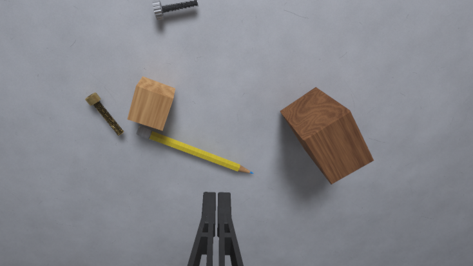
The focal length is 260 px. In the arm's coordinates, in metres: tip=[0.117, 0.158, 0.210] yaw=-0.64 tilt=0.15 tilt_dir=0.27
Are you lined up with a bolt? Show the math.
Bolt: pixel (171, 8)
Going straight down, the gripper lands at: (205, 107)
Error right in the picture ≈ -0.029 m
Error up in the picture ≈ 0.092 m
Picture right, in the arm's axes = (cos(yaw), sin(yaw)) = (cos(-0.64), sin(-0.64)) = (0.802, -0.597)
Picture up, in the arm's axes = (-sin(yaw), cos(yaw)) = (0.597, 0.802)
Move = error right · picture right + error up · picture up = -0.029 · (0.802, -0.597) + 0.092 · (0.597, 0.802) = (0.032, 0.091) m
Target = tip + move = (0.117, 0.158) + (0.032, 0.091) = (0.149, 0.249) m
Length of the move = √(0.032² + 0.091²) = 0.096 m
Lined up (within 0.02 m)? 0.096 ≥ 0.02, so no
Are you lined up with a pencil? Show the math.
Pencil: pixel (190, 150)
Going straight down, the gripper lands at: (205, 107)
Error right in the picture ≈ -0.018 m
Error up in the picture ≈ -0.045 m
Picture right, in the arm's axes = (cos(yaw), sin(yaw)) = (cos(-0.64), sin(-0.64)) = (0.802, -0.597)
Picture up, in the arm's axes = (-sin(yaw), cos(yaw)) = (0.597, 0.802)
Move = error right · picture right + error up · picture up = -0.018 · (0.802, -0.597) + (-0.045) · (0.597, 0.802) = (-0.041, -0.025) m
Target = tip + move = (0.117, 0.158) + (-0.041, -0.025) = (0.076, 0.133) m
Length of the move = √((-0.041)² + (-0.025)²) = 0.048 m
Lined up (within 0.02 m)? 0.048 ≥ 0.02, so no
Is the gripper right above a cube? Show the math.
Cube: pixel (151, 103)
Going straight down, the gripper lands at: (205, 107)
Error right in the picture ≈ -0.050 m
Error up in the picture ≈ 0.017 m
Picture right, in the arm's axes = (cos(yaw), sin(yaw)) = (cos(-0.64), sin(-0.64)) = (0.802, -0.597)
Picture up, in the arm's axes = (-sin(yaw), cos(yaw)) = (0.597, 0.802)
Move = error right · picture right + error up · picture up = -0.050 · (0.802, -0.597) + 0.017 · (0.597, 0.802) = (-0.030, 0.043) m
Target = tip + move = (0.117, 0.158) + (-0.030, 0.043) = (0.087, 0.201) m
Length of the move = √((-0.030)² + 0.043²) = 0.052 m
Lined up (within 0.02 m)? 0.052 ≥ 0.02, so no
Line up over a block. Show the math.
Block: pixel (327, 134)
Going straight down, the gripper lands at: (205, 107)
Error right in the picture ≈ 0.101 m
Error up in the picture ≈ 0.000 m
Picture right, in the arm's axes = (cos(yaw), sin(yaw)) = (cos(-0.64), sin(-0.64)) = (0.802, -0.597)
Picture up, in the arm's axes = (-sin(yaw), cos(yaw)) = (0.597, 0.802)
Move = error right · picture right + error up · picture up = 0.101 · (0.802, -0.597) + 0.000 · (0.597, 0.802) = (0.081, -0.060) m
Target = tip + move = (0.117, 0.158) + (0.081, -0.060) = (0.198, 0.098) m
Length of the move = √(0.081² + (-0.060)²) = 0.101 m
Lined up already (within 0.02 m)? 0.101 ≥ 0.02, so no
